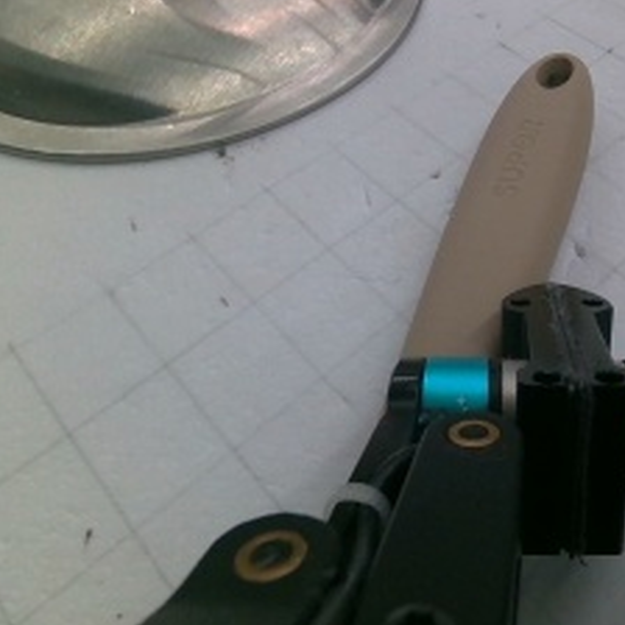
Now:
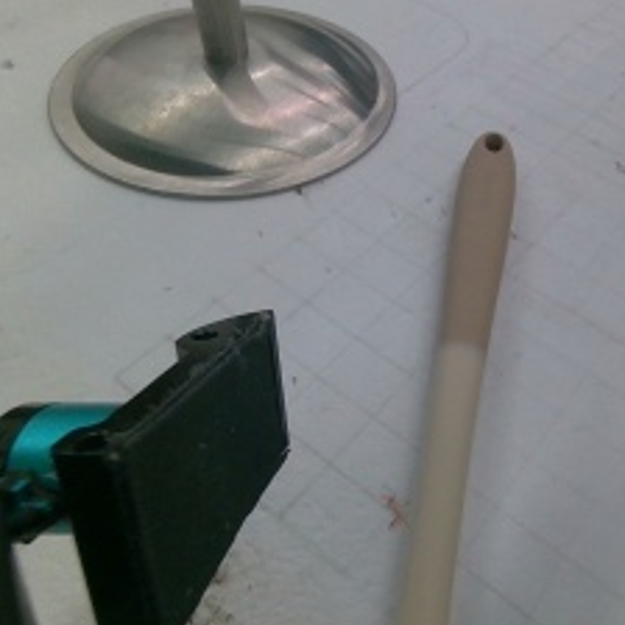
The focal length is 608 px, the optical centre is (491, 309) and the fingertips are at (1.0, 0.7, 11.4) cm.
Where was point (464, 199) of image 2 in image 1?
[479, 173]
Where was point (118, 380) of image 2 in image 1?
out of view
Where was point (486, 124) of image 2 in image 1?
[562, 42]
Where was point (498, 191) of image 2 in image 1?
[545, 159]
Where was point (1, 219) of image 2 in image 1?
out of view
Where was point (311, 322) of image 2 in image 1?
[161, 408]
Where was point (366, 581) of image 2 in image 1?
out of view
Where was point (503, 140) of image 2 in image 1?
[575, 69]
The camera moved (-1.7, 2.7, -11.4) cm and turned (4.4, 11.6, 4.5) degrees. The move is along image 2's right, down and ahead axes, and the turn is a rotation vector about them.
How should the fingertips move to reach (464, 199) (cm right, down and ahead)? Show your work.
In image 1: (479, 173)
Lens distortion: small
Corrected for the turn = (479, 173) rotated by (-4.4, -11.6, -4.5) degrees = (346, 225)
Disparity in x = 346 − 464 = -118 px
Pixels from centre = 346 − 491 = -145 px
Depth = (focal length × move right − pixels from centre × move ahead) / disparity = (608 × (-1.7) − (-145) × (-11.4)) / (-118) = (-1033.6 − 1653) / (-118) = -2686.6 / (-118) = 22.8 cm
Right of the camera = (x − centre x) × depth / focal length = (464 − 491) × 22.8 / 608 = -1.0 cm
Down from the camera = (y − centre y) × depth / focal length = (199 − 309) × 22.8 / 608 = -4.1 cm
Offset = (right, down, depth) − fingertips = (-1.0, -4.1, 22.8) − (1.0, 0.7, 11.4) = (-2.0, -4.8, 11.4) cm
Would the fingertips close on that exact spot? no
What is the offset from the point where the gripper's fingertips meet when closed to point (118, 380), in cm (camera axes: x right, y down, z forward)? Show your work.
In image 1: out of view, so can't triangulate
Depth by eye ≈ 18.5 cm
Right of the camera ≈ -11.5 cm
Down from the camera ≈ 2.2 cm
Offset = (right, down, depth) − fingertips = (-11.5, 2.2, 18.5) − (1.0, 0.7, 11.4) = (-12.5, 1.5, 7.1) cm
Would the fingertips close on that exact spot? no
